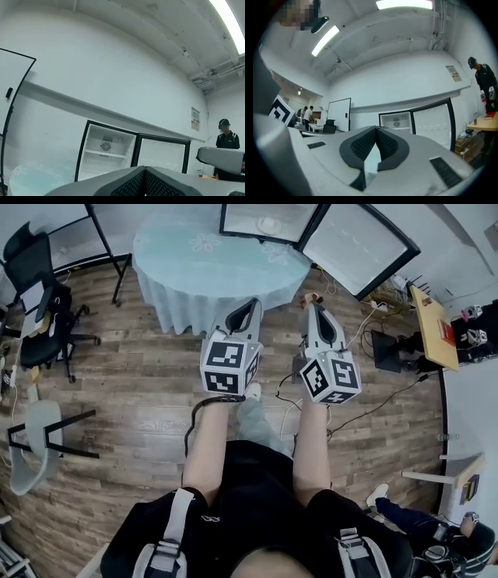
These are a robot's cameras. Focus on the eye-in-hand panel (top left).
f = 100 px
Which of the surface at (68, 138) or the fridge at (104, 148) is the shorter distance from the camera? the fridge at (104, 148)
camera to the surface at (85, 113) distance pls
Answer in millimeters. approx. 1223 millimeters
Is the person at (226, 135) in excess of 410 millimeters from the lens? yes
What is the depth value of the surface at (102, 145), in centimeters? approx. 80.7 centimeters
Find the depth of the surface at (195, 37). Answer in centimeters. approx. 145.3 centimeters
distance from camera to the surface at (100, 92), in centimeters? approx. 124.3 centimeters
